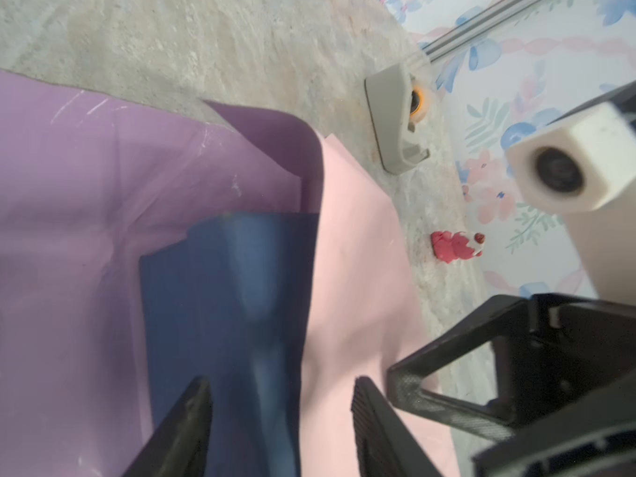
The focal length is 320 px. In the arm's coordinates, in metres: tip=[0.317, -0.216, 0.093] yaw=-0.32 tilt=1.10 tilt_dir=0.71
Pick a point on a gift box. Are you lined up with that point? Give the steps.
Gift box: pixel (222, 313)
Going straight down, the gripper lands at: (280, 387)
Gap right in the image ≈ -0.016 m
Gap up in the image ≈ 0.020 m
Image right, in the arm's axes = (cos(yaw), sin(yaw)) = (cos(-0.32), sin(-0.32)) = (0.949, -0.315)
Image up, in the arm's axes = (-sin(yaw), cos(yaw)) = (0.315, 0.949)
Move = gap right × image right + gap up × image up = -0.016 × (0.949, -0.315) + 0.020 × (0.315, 0.949) = (-0.009, 0.024) m
Goal = tip + move = (0.317, -0.216) + (-0.009, 0.024) = (0.308, -0.192) m
Distance to move = √((-0.009)² + 0.024²) = 0.026 m
Lined up (within 0.02 m)? 0.026 ≥ 0.02, so no
